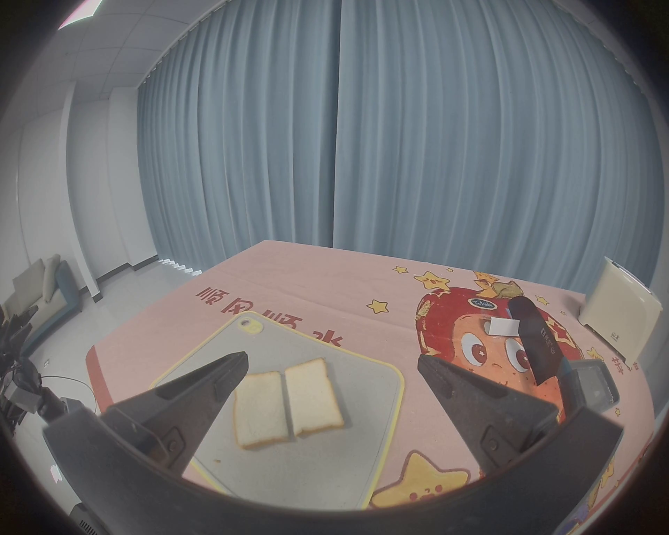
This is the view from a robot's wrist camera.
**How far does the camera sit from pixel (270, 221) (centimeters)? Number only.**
116.8

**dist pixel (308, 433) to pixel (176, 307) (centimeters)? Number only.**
32.2

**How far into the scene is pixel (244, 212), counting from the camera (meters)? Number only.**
1.261

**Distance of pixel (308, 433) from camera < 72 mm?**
no

